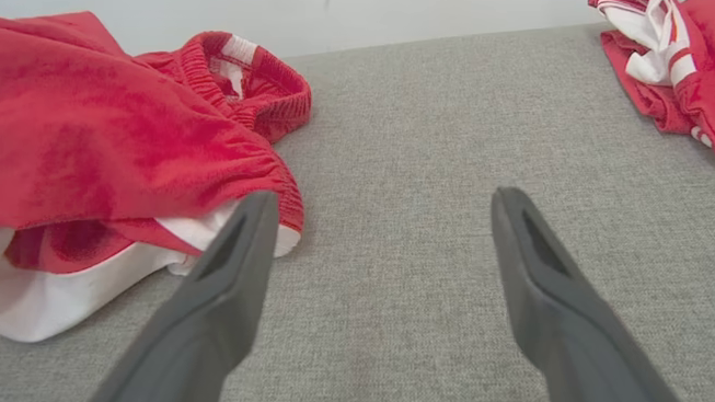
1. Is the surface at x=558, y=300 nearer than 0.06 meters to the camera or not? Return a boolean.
false
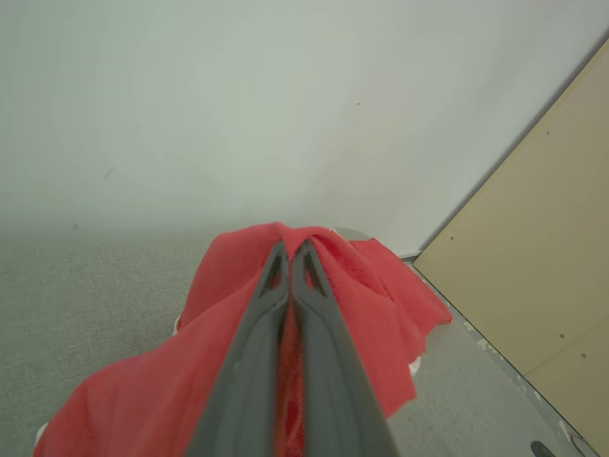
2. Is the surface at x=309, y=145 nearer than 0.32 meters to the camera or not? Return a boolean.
false
